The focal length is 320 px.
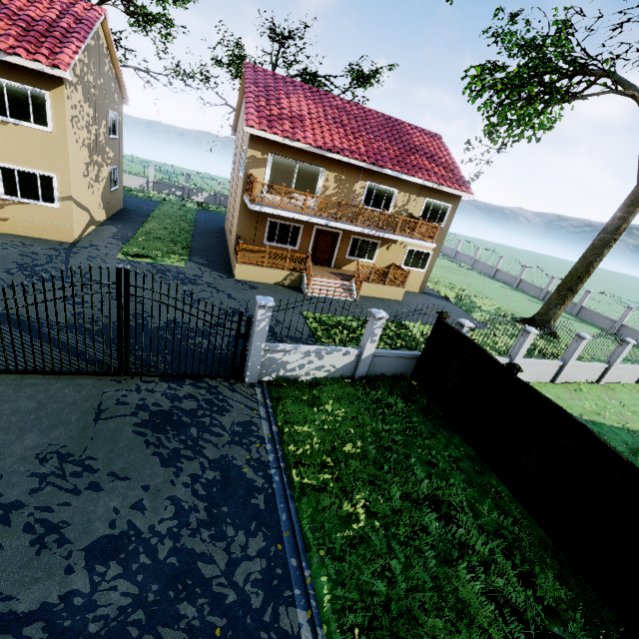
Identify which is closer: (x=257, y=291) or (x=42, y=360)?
(x=42, y=360)

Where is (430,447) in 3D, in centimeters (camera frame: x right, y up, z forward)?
(282, -325, 809)

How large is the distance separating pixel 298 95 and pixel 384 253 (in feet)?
32.8

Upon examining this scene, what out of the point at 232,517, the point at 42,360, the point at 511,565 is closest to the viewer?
the point at 232,517

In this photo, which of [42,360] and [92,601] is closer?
[92,601]

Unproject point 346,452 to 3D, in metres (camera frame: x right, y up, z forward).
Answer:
(0.63, -3.07, 7.35)

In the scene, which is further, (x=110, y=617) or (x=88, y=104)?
(x=88, y=104)

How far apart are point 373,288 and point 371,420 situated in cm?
1120

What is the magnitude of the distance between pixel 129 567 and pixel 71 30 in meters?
19.3

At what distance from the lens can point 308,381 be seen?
9.53 m

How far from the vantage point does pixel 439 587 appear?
527 cm

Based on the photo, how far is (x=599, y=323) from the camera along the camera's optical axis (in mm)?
25516

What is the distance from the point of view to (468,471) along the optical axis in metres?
7.66

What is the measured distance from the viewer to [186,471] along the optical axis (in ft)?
20.1

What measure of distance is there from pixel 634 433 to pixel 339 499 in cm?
1182

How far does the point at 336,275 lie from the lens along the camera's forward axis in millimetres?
18109

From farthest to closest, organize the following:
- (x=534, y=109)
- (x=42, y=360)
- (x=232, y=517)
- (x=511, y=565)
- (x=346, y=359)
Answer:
1. (x=534, y=109)
2. (x=346, y=359)
3. (x=42, y=360)
4. (x=511, y=565)
5. (x=232, y=517)

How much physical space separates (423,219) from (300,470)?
17.3 metres

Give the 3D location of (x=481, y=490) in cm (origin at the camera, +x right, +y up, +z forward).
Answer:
(368, -389, 725)

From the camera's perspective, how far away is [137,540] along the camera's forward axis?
4.92 meters

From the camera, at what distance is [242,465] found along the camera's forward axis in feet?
21.5

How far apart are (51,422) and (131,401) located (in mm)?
1411

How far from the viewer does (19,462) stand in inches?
217
